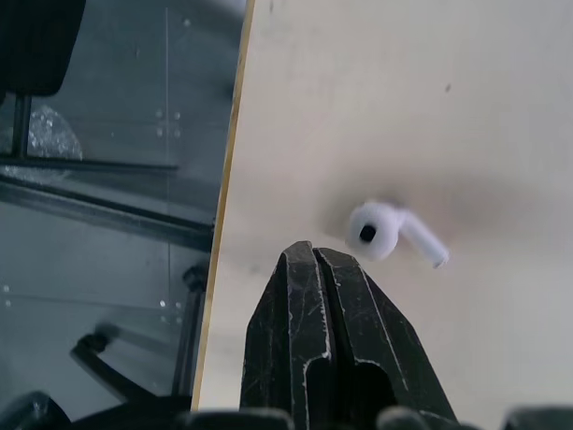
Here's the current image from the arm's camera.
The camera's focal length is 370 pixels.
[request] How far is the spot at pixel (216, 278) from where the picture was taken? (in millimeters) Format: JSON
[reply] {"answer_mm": 122}
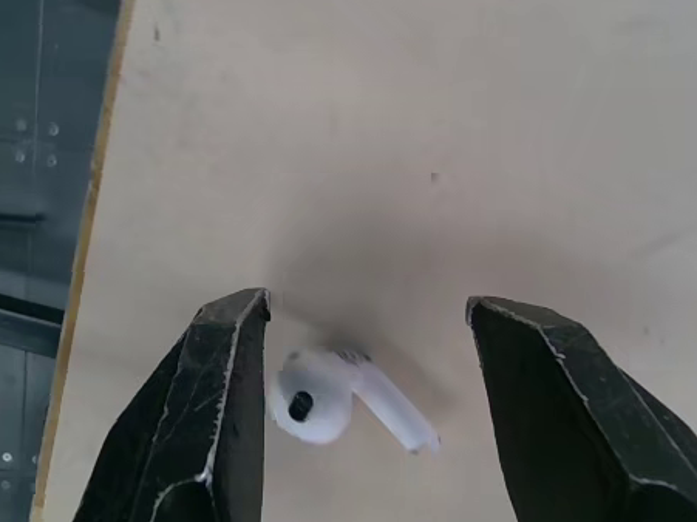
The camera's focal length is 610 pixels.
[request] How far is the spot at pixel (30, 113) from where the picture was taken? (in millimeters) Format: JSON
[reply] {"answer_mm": 802}
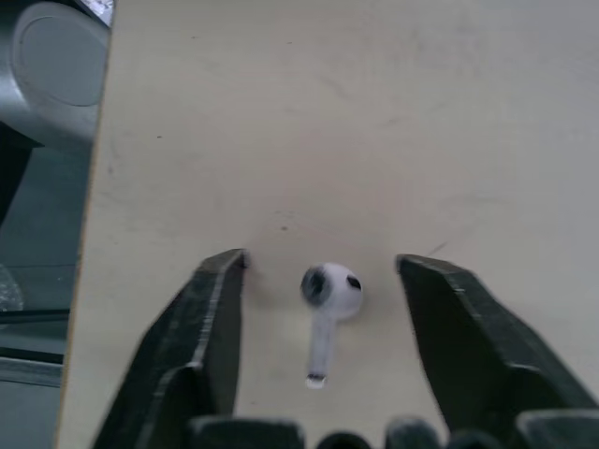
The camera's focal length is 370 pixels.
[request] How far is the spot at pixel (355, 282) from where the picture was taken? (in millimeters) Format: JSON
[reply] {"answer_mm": 99}
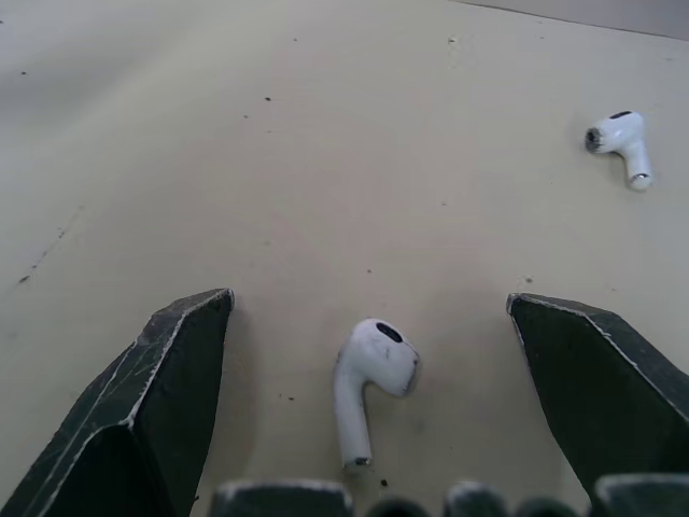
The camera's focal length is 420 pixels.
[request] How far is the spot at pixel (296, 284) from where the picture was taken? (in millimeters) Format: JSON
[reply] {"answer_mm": 108}
